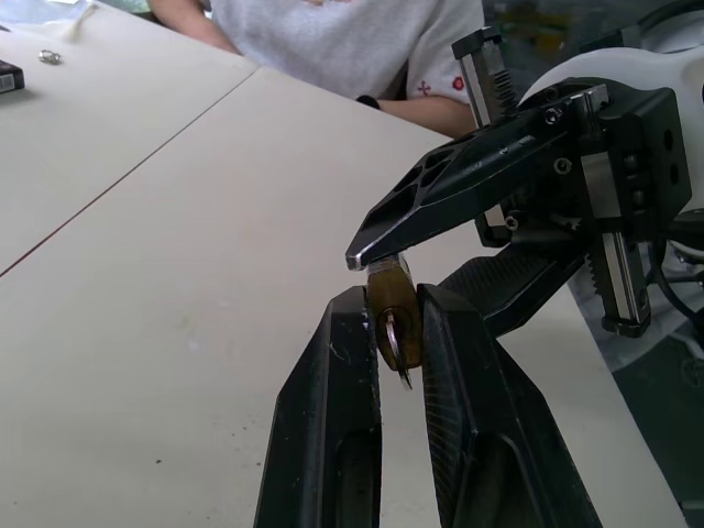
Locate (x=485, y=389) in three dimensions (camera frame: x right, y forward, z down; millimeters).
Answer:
(20, 64, 18)

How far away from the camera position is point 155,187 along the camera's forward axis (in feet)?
0.938

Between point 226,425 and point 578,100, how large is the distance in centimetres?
17.5

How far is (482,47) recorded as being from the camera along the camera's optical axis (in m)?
0.139

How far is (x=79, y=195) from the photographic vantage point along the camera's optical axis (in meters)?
0.255

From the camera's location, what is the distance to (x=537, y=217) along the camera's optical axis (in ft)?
0.455

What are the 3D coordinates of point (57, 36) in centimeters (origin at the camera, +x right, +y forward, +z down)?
(-27.7, 40.0, -21.7)

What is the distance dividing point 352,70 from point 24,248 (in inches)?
23.31

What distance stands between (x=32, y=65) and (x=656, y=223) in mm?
444

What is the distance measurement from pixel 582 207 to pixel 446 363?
0.268ft

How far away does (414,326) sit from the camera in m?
0.093

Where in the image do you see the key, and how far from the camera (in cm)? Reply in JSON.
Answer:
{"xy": [393, 336], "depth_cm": 8.9}

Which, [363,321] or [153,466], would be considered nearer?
[363,321]

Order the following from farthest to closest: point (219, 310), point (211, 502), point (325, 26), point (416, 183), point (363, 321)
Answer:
1. point (325, 26)
2. point (219, 310)
3. point (211, 502)
4. point (416, 183)
5. point (363, 321)

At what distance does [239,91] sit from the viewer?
446mm

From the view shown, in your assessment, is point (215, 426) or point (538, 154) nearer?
point (538, 154)

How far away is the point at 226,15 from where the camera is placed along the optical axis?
668 millimetres

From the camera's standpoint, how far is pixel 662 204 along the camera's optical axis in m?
0.114
